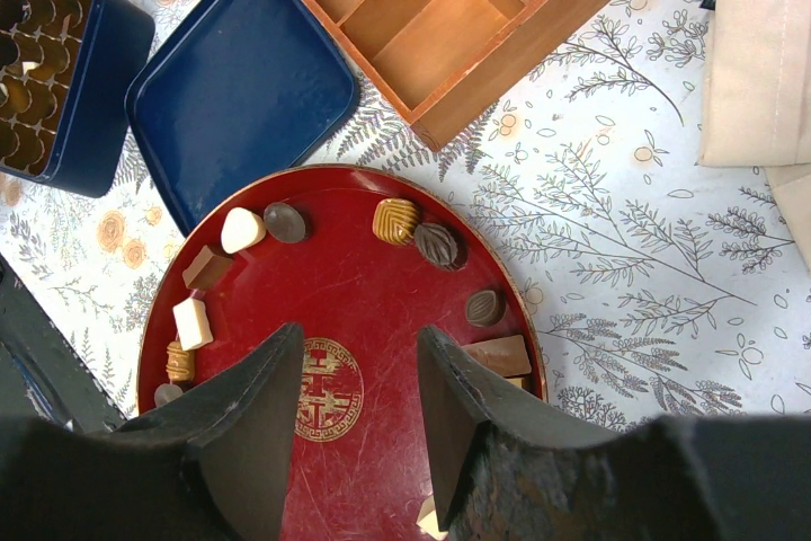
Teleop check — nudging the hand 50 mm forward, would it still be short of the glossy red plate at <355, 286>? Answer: yes
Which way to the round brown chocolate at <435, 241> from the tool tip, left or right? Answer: right
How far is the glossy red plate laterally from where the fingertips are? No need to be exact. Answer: 4 mm to the left
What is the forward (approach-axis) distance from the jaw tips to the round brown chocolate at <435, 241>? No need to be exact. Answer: approx. 122 mm
